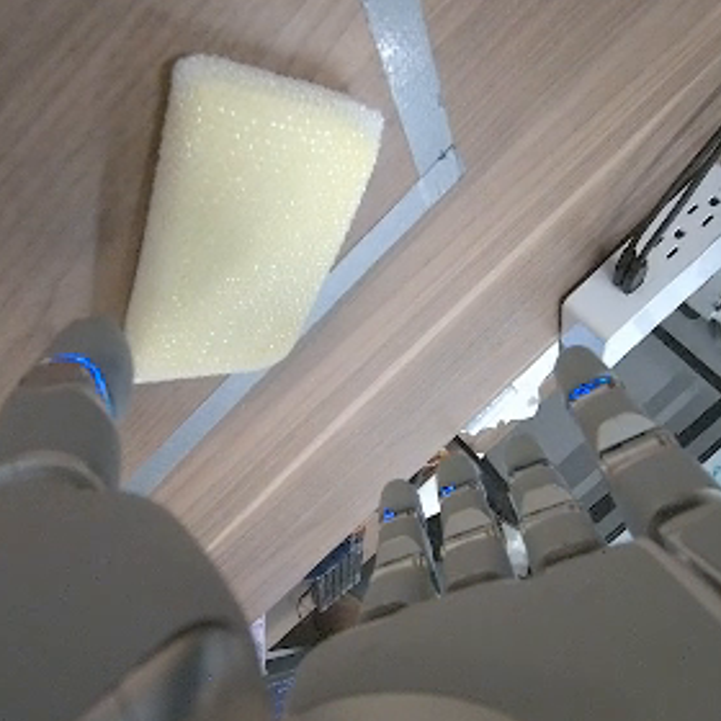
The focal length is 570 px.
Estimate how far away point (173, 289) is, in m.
0.184
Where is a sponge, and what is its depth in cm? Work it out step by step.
Location: (248, 253)
Endpoints: (226, 375), (281, 76)
Span in the image = √((281 - 226)² + (375 - 76)²) = 304 px
Actual span ≈ 9.8 cm
Depth = focal length × actual span / span in the image = 570 × 9.8 / 304 = 18.4 cm
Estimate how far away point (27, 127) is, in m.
0.141
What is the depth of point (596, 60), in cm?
25.3
